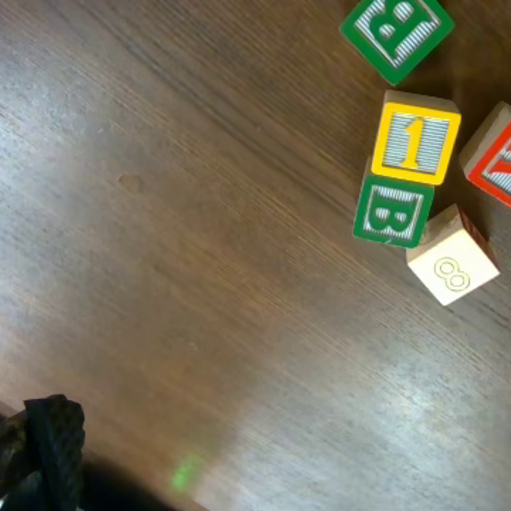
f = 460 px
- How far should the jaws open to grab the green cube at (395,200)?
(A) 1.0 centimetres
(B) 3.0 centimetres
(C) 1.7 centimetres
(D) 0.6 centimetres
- (B) 3.0 centimetres
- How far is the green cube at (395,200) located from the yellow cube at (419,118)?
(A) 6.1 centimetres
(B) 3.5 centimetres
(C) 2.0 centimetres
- (B) 3.5 centimetres
